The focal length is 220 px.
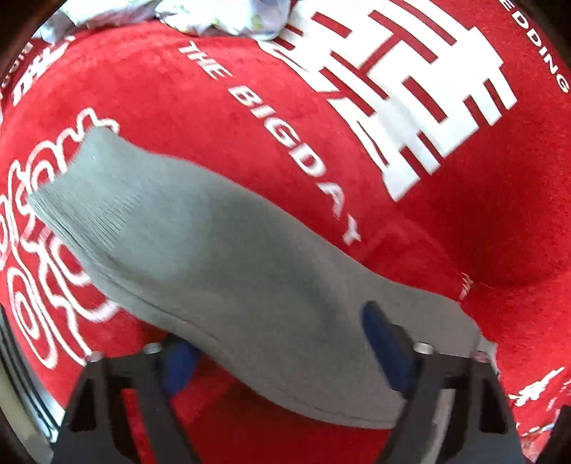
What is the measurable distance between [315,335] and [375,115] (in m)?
0.299

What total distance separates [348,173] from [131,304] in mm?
221

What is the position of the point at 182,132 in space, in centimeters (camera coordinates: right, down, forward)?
(-7.8, -8.3, 13.9)

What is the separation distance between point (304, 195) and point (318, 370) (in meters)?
0.134

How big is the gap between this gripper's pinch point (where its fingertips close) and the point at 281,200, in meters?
0.074

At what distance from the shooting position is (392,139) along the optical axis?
0.268m

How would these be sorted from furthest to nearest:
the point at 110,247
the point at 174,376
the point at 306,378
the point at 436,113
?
1. the point at 436,113
2. the point at 306,378
3. the point at 110,247
4. the point at 174,376

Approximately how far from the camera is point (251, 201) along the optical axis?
0.132 m

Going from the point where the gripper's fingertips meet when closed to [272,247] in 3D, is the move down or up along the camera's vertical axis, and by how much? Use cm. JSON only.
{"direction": "up", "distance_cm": 3.1}

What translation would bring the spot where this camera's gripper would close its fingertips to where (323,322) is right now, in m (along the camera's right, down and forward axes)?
(0.025, 0.020, 0.011)

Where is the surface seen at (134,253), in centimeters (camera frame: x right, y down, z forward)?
(-8.0, 0.6, 9.6)

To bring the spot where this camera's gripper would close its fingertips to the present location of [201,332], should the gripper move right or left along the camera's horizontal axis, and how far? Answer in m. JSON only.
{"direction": "left", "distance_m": 0.040}

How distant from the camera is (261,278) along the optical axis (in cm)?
12.5

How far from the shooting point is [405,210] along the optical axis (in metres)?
0.279

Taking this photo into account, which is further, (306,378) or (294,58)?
(294,58)

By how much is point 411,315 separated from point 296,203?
140mm

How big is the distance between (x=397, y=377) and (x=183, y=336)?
0.322 feet

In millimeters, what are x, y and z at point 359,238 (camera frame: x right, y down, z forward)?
(73, -3, 212)

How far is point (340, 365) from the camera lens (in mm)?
138

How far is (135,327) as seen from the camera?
8.9cm

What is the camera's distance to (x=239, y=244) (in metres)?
0.124

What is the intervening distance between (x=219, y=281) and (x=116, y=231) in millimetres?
65

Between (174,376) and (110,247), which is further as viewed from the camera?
(110,247)

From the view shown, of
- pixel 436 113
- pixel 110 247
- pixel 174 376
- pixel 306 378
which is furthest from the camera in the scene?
pixel 436 113

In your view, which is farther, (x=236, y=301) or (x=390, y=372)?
(x=236, y=301)

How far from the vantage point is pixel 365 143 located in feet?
0.837

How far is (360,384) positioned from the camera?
136 millimetres
